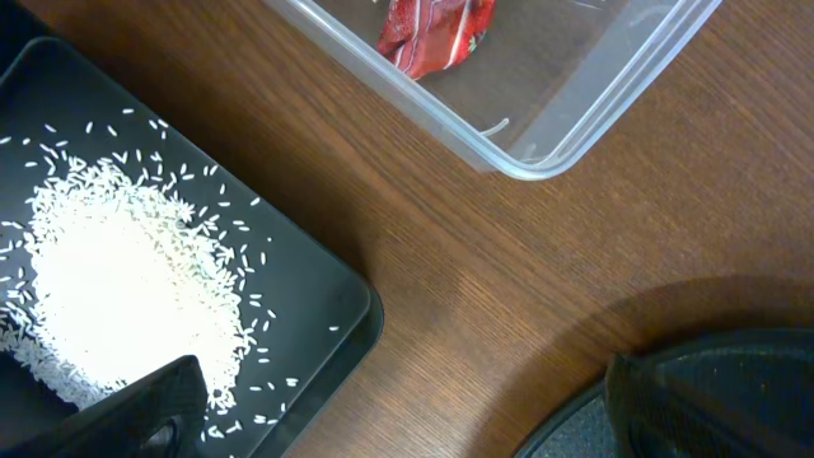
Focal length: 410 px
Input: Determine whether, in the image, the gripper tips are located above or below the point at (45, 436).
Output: The gripper tips appear above the point at (45, 436) in the image.
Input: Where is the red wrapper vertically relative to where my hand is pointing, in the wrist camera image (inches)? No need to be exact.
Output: Estimate: 3 in up.
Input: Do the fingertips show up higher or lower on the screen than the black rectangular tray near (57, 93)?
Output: The fingertips are lower in the picture.
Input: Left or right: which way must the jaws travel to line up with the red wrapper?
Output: Right for the red wrapper.
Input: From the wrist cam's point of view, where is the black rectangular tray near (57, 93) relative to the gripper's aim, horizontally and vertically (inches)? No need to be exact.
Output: You'd go 8 in left and 2 in up.
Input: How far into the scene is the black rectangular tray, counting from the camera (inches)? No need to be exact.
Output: It's 9 in away.
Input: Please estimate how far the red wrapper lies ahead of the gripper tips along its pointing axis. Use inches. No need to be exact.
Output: Around 7 in forward.
